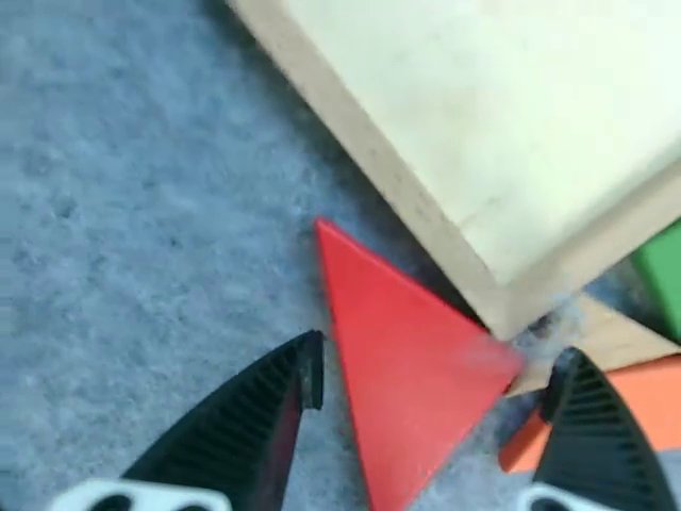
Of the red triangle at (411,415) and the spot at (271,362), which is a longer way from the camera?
red triangle at (411,415)
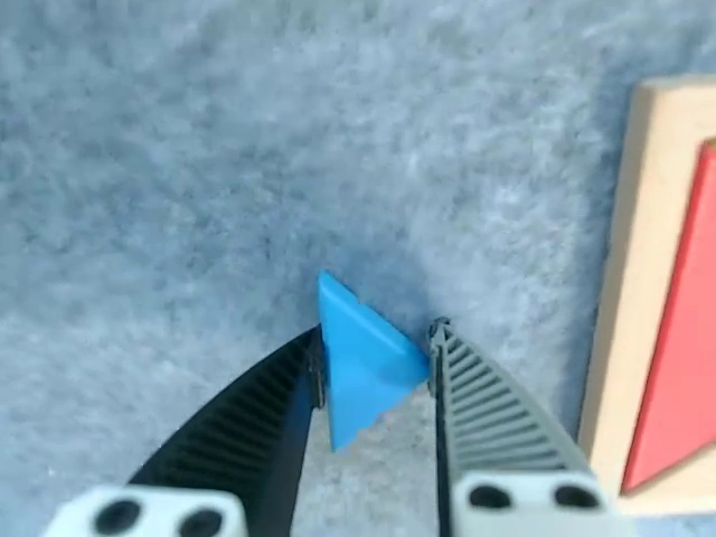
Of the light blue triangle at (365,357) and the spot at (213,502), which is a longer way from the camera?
light blue triangle at (365,357)
